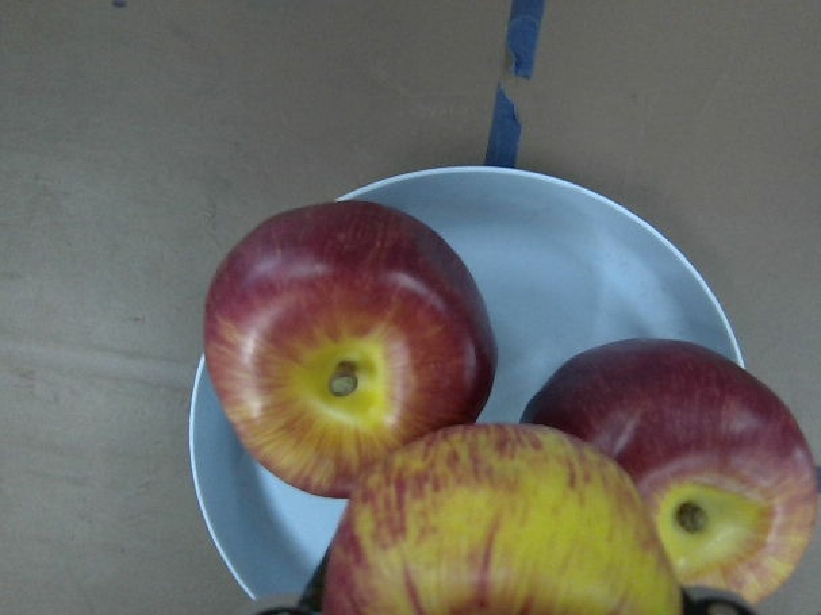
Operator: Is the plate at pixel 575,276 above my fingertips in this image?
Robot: Yes.
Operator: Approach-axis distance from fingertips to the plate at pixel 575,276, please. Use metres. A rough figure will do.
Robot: Approximately 0.05 m.
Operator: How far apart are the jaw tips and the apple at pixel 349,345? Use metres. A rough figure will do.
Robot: 0.06 m, roughly.
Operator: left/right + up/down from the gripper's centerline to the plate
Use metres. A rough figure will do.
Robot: That's 0.03 m right and 0.07 m up.
